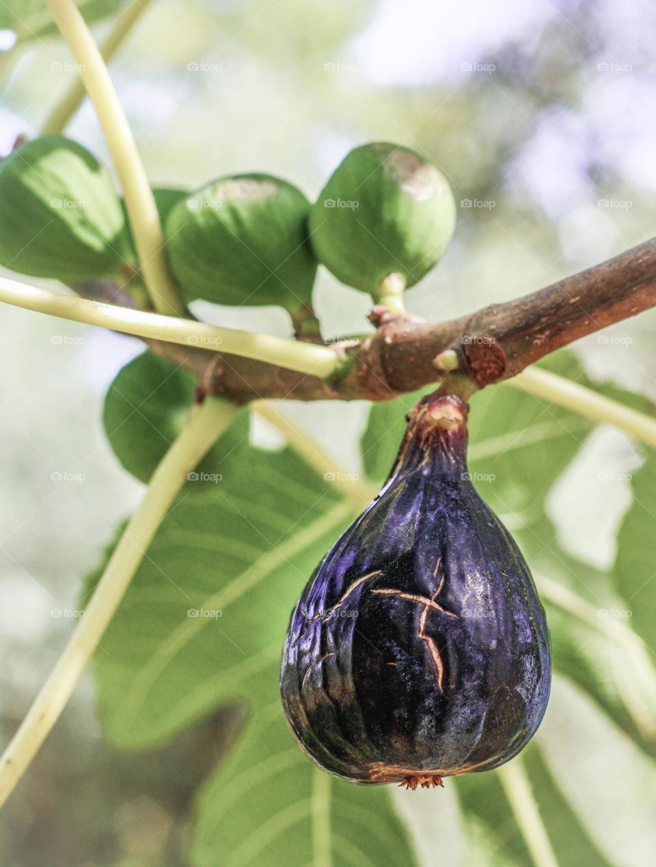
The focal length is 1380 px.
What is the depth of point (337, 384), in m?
0.231
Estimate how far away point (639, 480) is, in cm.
28.7
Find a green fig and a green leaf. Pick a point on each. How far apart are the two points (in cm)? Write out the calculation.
Green fig: at (383, 218), depth ≈ 24.8 cm
Green leaf: at (214, 596), depth ≈ 30.7 cm
Difference in the image plane ≈ 8.3 cm
Depth difference = 30.7 − 24.8 = 5.9 cm
Total distance = √(difference in the image plane² + depth difference²) = √(8.3² + 5.9²) = 10.2 cm
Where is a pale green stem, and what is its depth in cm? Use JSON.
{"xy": [318, 457], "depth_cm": 28.7}
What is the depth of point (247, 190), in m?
0.252
